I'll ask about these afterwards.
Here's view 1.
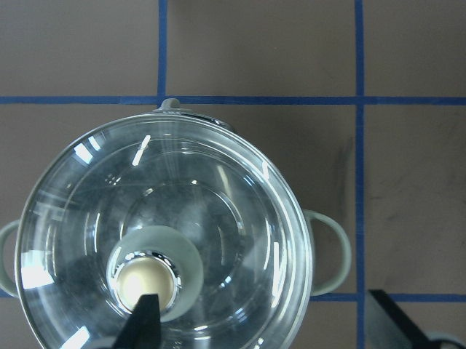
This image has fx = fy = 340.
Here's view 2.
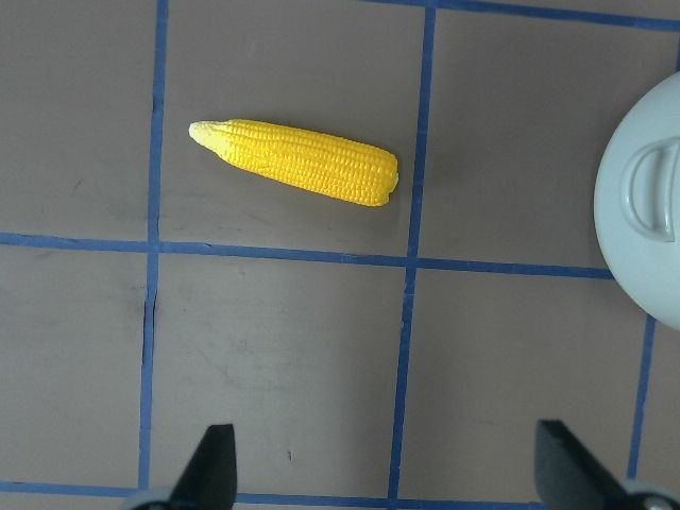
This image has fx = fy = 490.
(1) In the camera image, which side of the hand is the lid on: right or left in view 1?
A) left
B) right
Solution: A)
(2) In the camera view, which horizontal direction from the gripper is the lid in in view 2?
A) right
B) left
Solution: A)
